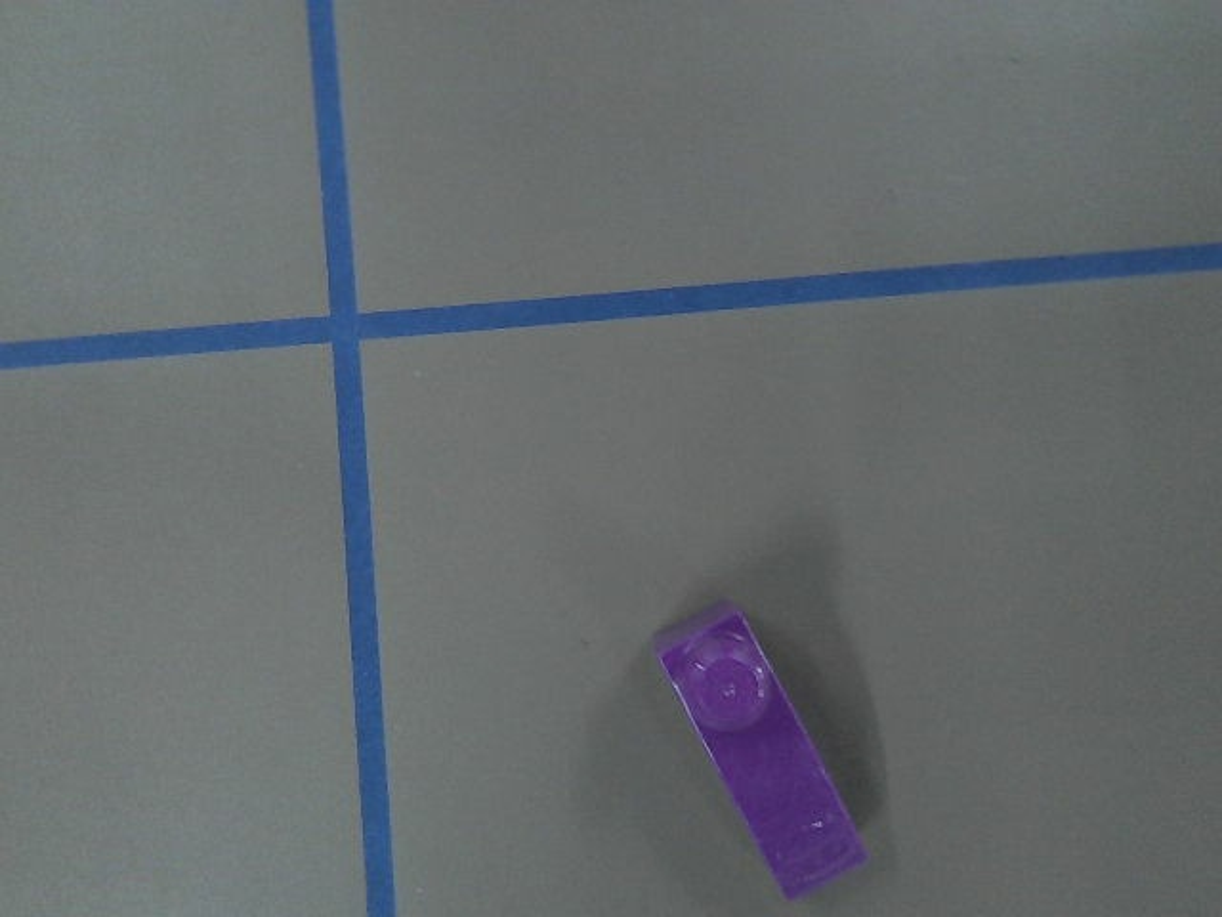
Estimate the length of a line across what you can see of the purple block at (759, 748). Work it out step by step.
True size ≈ 3.0 cm
Edge pixels: (718, 771), (802, 726)
Apparent size = √((802 − 718)² + (771 − 726)²) = 95 px
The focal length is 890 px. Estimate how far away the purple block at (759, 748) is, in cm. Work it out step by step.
Depth = focal length × true size / apparent size = 890 × 3.0 / 95 = 28.1 cm
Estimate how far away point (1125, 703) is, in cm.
31.7
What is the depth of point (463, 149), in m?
0.331
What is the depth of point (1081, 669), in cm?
31.8
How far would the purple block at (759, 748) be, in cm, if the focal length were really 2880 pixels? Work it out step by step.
Depth = focal length × true size / apparent size = 2880 × 3.0 / 95 = 90.9 cm
